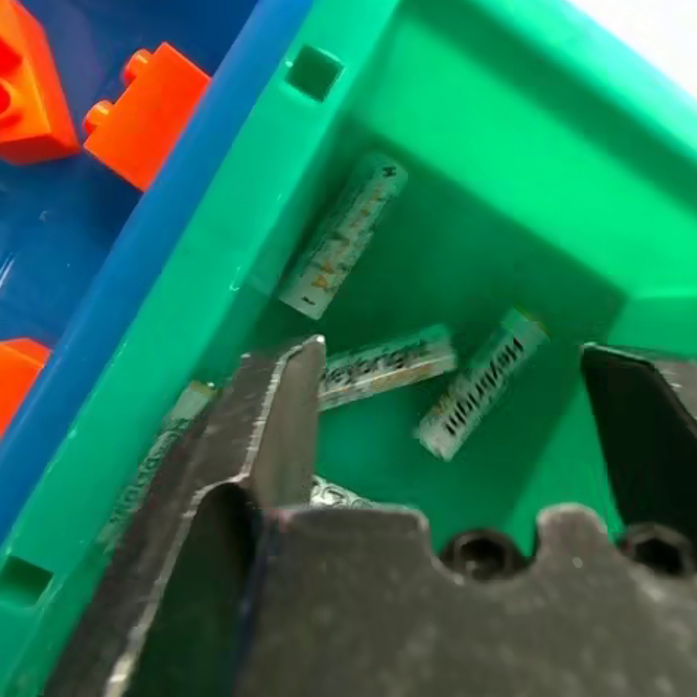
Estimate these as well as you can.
Prompt: Set the gripper width for the battery at [379, 179]: how wide is it? Tell me briefly.
Response: I'd say 0.015m.

Prompt: I need the length of the battery at [379, 179]. Tell me briefly.
Response: I'd put the battery at [379, 179] at 0.052m.

Prompt: i need the depth for the battery at [379, 179]
Tell me briefly.
Response: 0.169m.

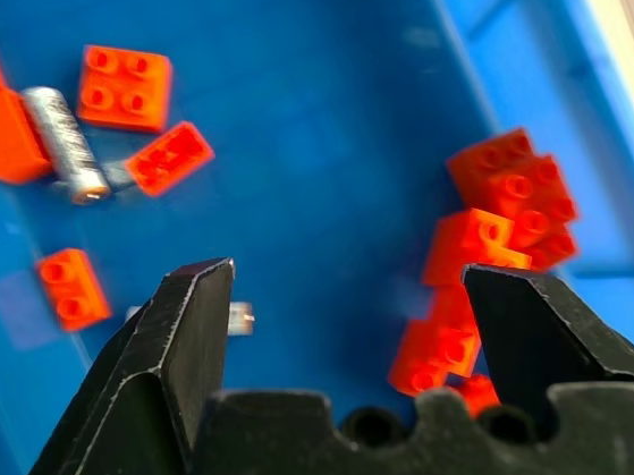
Prompt: Set the gripper width for the silver battery at [73, 162]: how wide is it? Tell me briefly.
Response: I'd say 0.014m.

Prompt: I need the length of the silver battery at [73, 162]. Tell me briefly.
Response: I'd put the silver battery at [73, 162] at 0.047m.

Prompt: i need the depth for the silver battery at [73, 162]
Tell me briefly.
Response: 0.167m.

